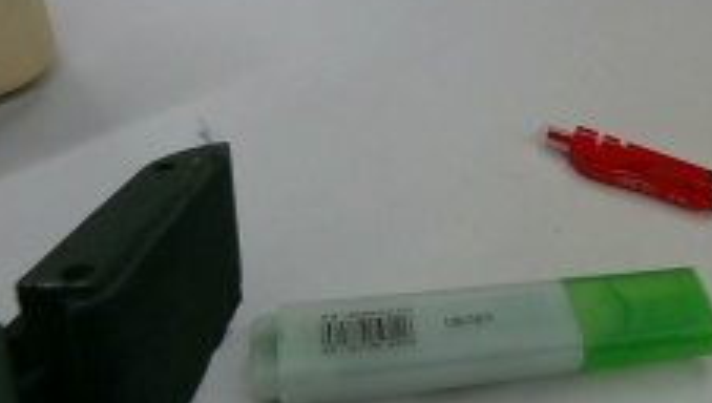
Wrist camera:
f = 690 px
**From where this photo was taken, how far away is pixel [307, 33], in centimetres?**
28.0 centimetres

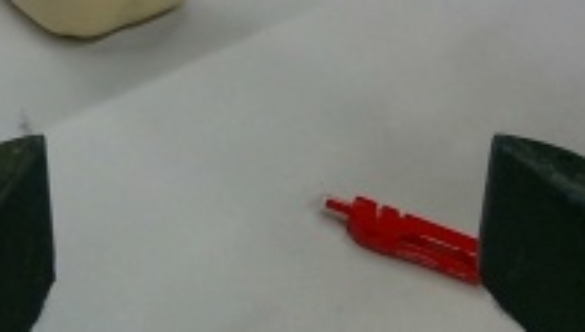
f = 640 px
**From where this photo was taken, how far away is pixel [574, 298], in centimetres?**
8.7 centimetres

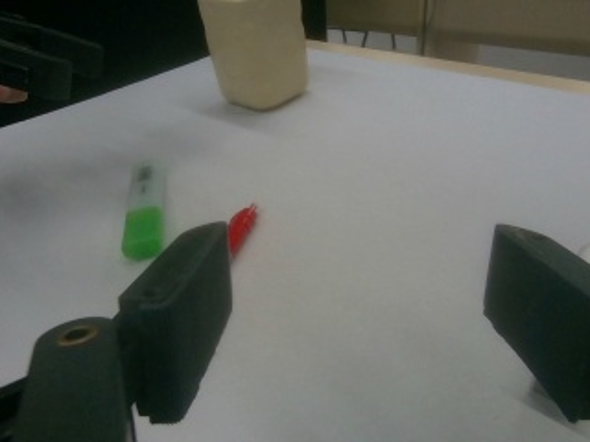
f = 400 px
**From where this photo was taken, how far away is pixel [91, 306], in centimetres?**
23.9 centimetres

